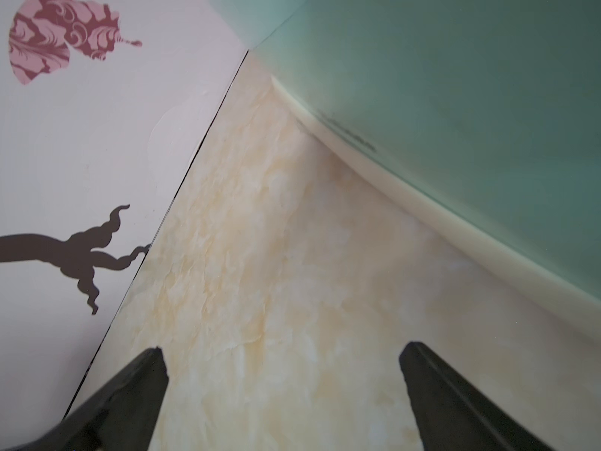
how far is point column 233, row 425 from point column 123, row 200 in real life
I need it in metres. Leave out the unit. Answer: 0.38
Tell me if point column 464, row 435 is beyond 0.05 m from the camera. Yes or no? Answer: yes
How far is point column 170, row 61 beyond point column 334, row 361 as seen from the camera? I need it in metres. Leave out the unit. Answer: 0.17
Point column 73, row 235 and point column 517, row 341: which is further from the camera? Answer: point column 73, row 235
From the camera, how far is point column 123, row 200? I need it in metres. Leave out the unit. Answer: 0.42
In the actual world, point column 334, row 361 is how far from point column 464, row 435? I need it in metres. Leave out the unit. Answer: 0.12
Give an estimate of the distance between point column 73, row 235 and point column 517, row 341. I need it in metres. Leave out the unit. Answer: 0.57
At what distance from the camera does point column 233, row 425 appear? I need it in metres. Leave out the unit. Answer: 0.23
